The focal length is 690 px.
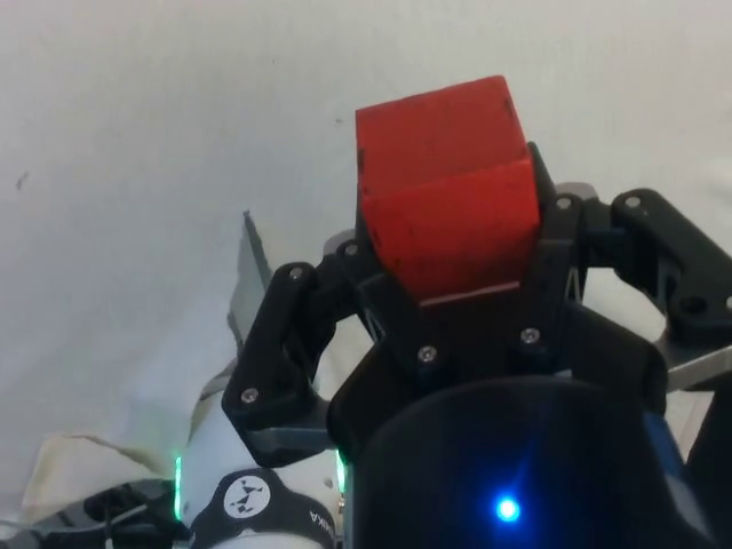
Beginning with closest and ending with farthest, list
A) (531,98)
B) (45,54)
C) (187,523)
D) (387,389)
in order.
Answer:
(387,389)
(45,54)
(531,98)
(187,523)

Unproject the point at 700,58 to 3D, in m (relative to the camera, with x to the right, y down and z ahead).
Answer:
(0.230, -0.158, 0.485)

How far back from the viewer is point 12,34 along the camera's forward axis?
1.398ft

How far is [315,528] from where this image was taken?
556 millimetres

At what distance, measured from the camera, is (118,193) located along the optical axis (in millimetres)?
504

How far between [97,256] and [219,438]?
18.4 centimetres

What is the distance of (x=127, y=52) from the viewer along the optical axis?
1.445ft

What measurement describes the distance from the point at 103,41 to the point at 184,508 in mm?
380

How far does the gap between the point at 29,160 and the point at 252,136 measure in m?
0.152

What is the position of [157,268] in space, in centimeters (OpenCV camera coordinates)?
(-16.7, -1.5, 55.0)

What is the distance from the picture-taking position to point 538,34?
0.462 metres

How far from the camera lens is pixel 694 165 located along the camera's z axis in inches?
21.32

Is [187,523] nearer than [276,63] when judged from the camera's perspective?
No

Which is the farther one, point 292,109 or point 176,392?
point 176,392

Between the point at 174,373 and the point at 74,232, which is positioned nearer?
the point at 74,232

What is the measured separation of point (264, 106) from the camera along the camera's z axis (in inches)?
18.64

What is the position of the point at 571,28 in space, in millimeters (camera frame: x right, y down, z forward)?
(133, -171, 461)

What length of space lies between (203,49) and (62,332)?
27.7 cm

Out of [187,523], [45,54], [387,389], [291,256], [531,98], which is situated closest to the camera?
[387,389]

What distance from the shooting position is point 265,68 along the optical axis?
0.457 metres

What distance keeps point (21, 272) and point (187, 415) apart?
0.593ft

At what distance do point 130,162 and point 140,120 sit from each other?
0.034m

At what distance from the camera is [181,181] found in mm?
503
